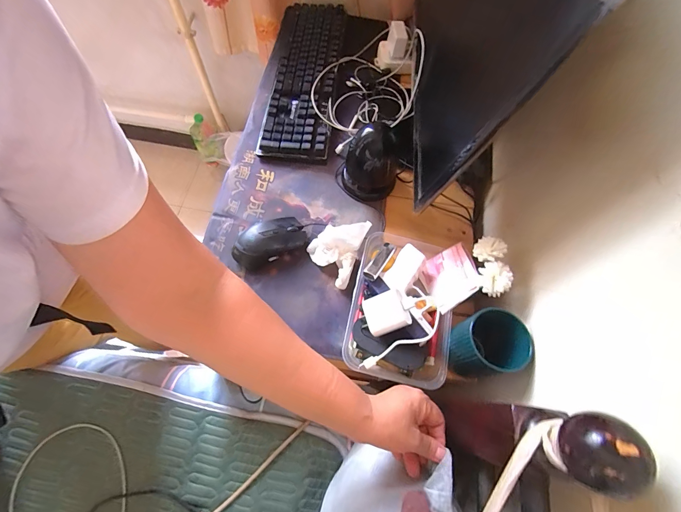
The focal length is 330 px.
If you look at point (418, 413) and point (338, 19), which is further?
point (338, 19)

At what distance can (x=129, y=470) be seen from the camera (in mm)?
556

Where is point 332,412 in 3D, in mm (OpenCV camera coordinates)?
(-8, 159, 333)

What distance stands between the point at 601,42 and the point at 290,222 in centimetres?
54.3

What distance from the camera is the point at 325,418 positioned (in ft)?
1.112

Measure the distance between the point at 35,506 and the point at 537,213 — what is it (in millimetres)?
988

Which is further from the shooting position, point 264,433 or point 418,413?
point 264,433

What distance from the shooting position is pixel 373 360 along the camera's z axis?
41.8cm

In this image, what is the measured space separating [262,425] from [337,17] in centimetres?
82.2

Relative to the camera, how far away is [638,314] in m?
0.349

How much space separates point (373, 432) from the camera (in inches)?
13.39

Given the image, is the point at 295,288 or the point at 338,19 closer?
the point at 295,288

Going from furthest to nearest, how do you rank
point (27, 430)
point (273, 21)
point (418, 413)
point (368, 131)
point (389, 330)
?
point (273, 21), point (27, 430), point (368, 131), point (389, 330), point (418, 413)

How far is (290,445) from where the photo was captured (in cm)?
57.4

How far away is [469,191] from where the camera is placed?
0.595 meters

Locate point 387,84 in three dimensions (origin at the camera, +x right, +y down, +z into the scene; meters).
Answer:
(0.099, -0.359, 0.676)

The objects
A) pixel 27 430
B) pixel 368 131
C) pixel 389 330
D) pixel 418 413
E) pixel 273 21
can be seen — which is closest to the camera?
pixel 418 413

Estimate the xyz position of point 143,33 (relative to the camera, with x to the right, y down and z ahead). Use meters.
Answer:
(-0.589, -0.667, 0.965)

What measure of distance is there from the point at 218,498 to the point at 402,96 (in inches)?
31.34

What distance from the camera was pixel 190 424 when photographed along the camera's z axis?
1.905 feet

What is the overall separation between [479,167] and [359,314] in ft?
1.045

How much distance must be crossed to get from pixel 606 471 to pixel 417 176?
0.357 metres

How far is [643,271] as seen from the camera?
0.333 meters
